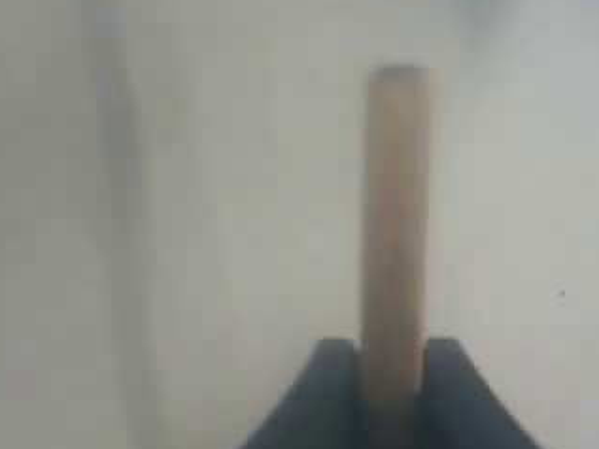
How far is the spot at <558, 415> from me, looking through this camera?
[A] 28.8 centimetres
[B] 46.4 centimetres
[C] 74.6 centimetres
A
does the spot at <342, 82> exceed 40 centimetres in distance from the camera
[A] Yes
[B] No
B
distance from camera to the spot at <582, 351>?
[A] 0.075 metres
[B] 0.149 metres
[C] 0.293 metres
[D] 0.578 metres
C
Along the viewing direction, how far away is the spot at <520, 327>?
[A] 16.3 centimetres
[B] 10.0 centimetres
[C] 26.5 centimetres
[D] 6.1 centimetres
C
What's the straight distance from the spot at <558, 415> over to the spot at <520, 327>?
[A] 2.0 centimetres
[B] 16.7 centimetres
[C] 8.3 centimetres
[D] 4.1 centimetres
D
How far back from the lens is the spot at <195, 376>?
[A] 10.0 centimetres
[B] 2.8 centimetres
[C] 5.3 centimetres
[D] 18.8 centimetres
D
